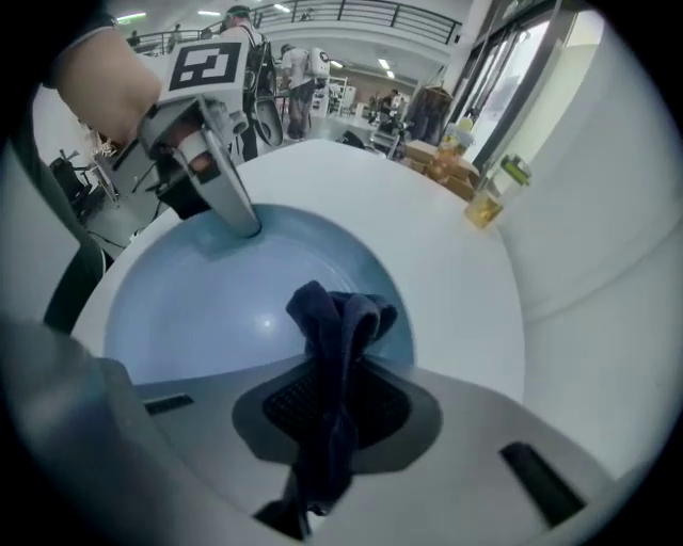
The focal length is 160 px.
Q: i need the depth for the spot at <411, 314>
Use meters. Digits only.
A: 0.168
Q: If I'm looking through this camera, how far away is the spot at <332, 159>? Use meters. Digits only.
A: 0.334
Q: Which has the lower depth value, the spot at <280, 343> or the spot at <425, 131>?
A: spot at <280, 343>
Q: distance camera the spot at <305, 231>
Use meters. Digits only.
A: 0.166
